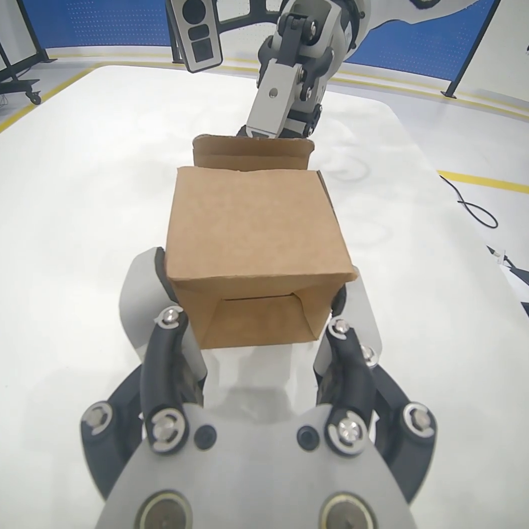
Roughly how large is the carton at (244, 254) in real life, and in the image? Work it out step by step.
Physical size ≈ 7.7 cm
Edges: (164, 259), (347, 249)
Size in the image = sqrt((347 - 164)^2 + (259 - 249)^2) = 183 px
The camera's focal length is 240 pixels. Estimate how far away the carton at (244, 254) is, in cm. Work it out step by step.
Distance = focal length * physical size / size in the image = 240 * 7.7 / 183 = 10.1 cm
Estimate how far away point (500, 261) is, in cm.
96.6
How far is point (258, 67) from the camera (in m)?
2.43
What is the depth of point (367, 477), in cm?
5.0
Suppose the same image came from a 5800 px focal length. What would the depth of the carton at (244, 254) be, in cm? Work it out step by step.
Distance = focal length * physical size / size in the image = 5800 * 7.7 / 183 = 244.0 cm
